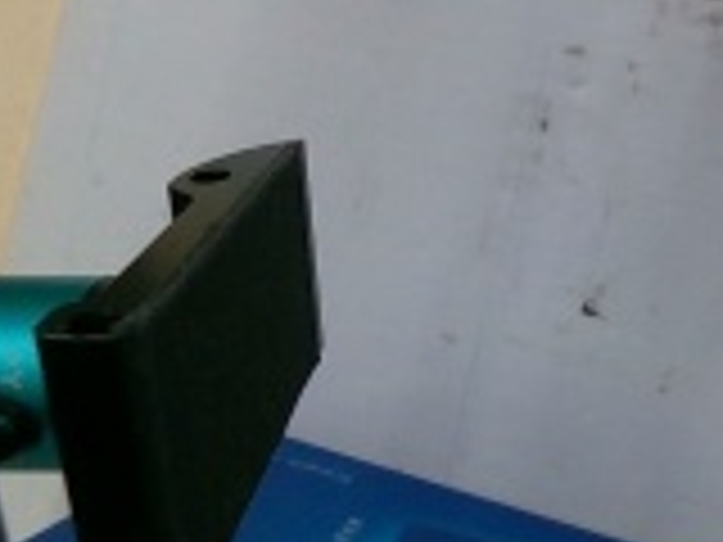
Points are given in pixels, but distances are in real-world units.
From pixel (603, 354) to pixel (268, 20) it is 0.19 m.
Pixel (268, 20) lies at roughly 0.41 m from the camera.
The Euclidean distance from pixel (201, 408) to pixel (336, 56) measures 0.34 m.
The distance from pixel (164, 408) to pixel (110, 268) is 0.38 m.
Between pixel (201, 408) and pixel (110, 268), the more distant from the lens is pixel (110, 268).
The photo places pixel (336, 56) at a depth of 0.41 m.
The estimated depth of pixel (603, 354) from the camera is 0.39 m.
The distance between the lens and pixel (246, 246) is 0.09 m.
